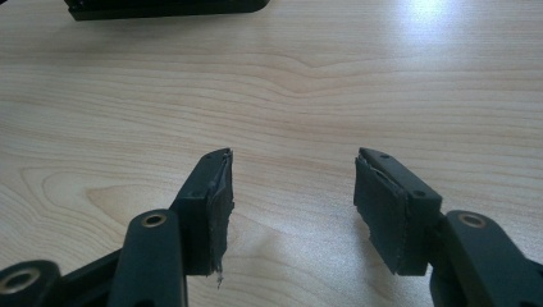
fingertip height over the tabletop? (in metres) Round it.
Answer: ~0.02 metres
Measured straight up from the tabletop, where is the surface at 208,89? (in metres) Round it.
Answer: ~0.00 metres
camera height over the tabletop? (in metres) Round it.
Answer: ~0.12 metres
